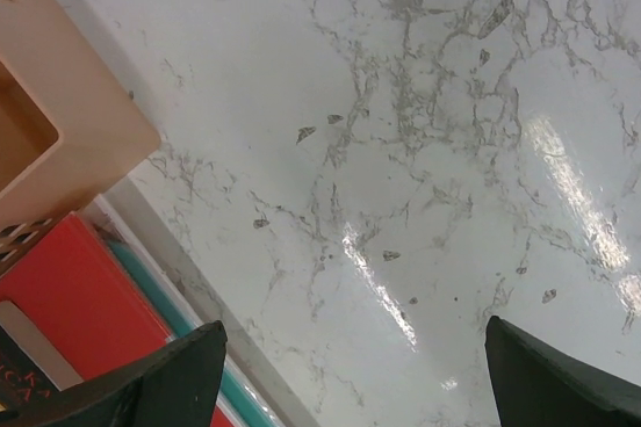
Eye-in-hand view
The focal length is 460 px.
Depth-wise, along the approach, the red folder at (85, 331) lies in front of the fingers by 0.068 meters.
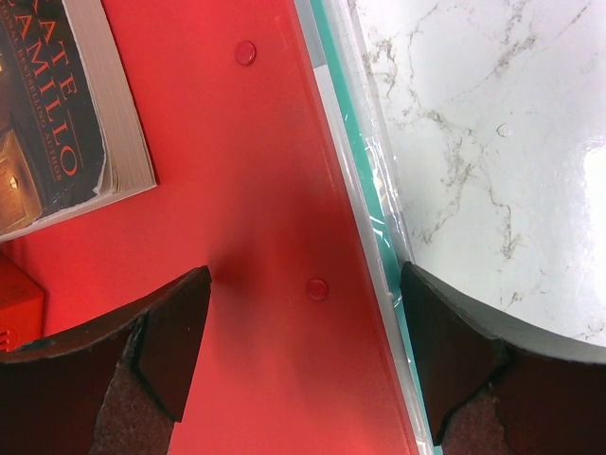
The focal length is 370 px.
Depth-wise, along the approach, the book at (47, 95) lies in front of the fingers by 0.059 meters.
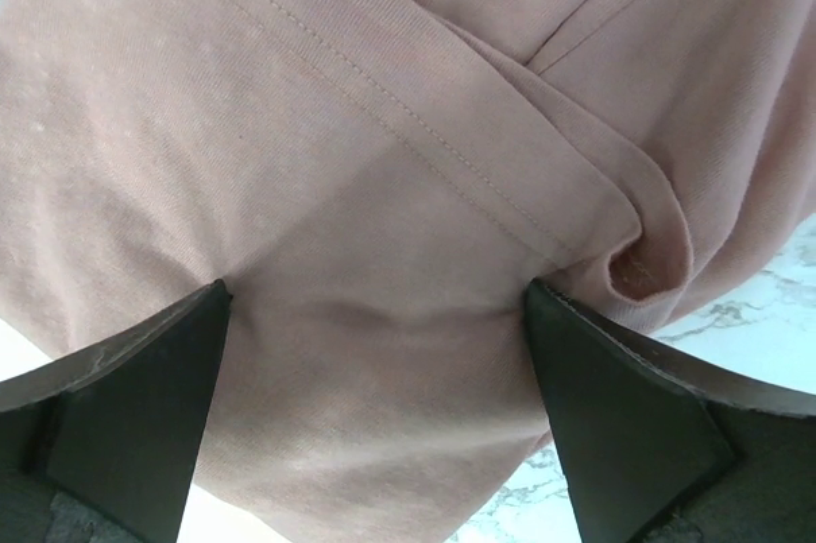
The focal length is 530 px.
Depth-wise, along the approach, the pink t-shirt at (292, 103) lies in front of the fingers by 0.024 meters.
